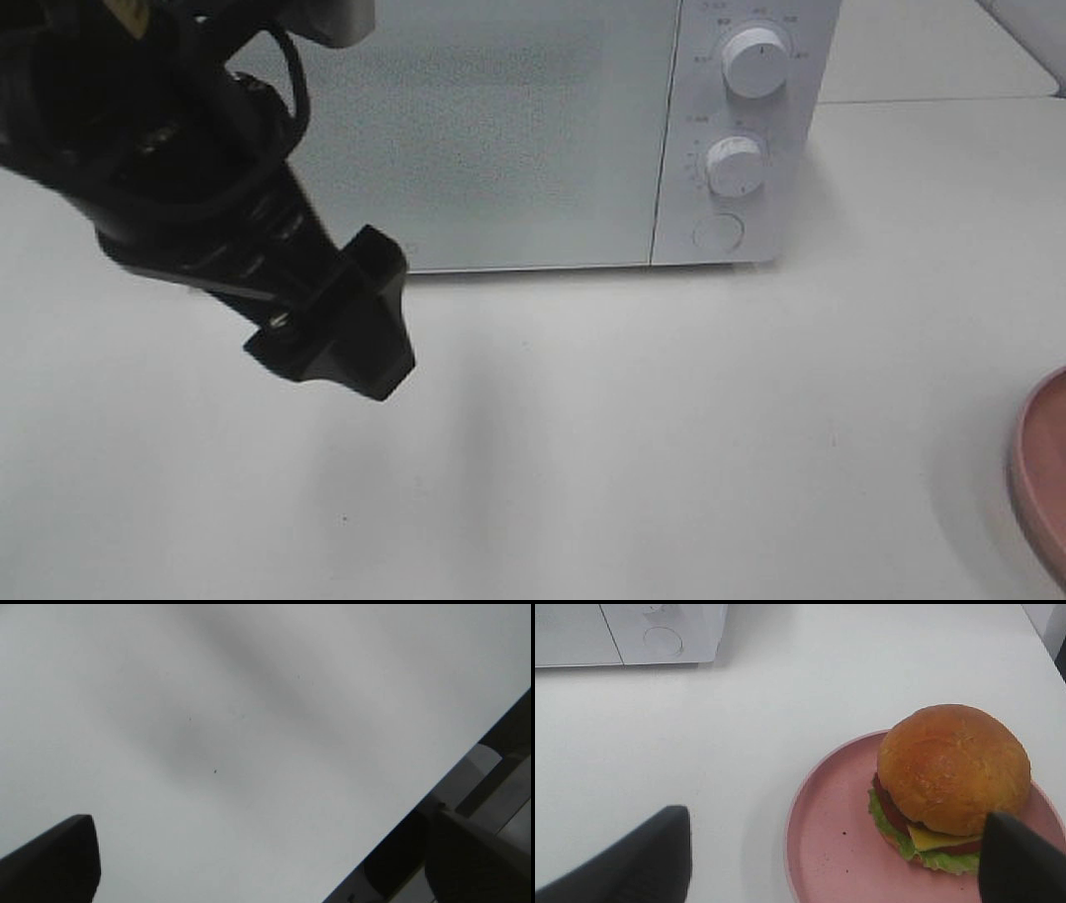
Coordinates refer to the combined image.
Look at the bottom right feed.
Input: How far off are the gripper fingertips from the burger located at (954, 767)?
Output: 21.0 centimetres.
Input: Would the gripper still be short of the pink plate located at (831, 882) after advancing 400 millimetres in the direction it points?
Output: No.
